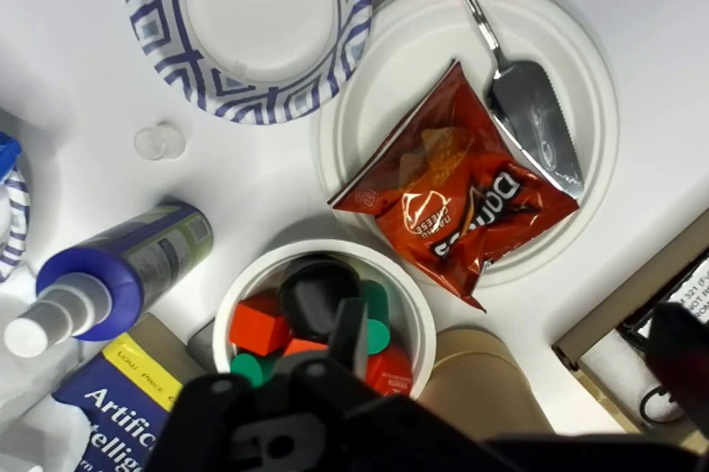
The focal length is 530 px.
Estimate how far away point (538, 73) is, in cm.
38.2
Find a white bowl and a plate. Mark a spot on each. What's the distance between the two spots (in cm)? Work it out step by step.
White bowl: at (376, 267), depth ≈ 36.4 cm
Plate: at (258, 61), depth ≈ 37.2 cm
Gap in the image plane ≈ 16.8 cm
Depth gap = 37.2 - 36.4 = 0.8 cm
Total distance = sqrt(gap in the image plane^2 + depth gap^2) = sqrt(16.8^2 + 0.8^2) = 16.8 cm
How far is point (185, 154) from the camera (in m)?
0.388
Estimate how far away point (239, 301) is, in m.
0.363
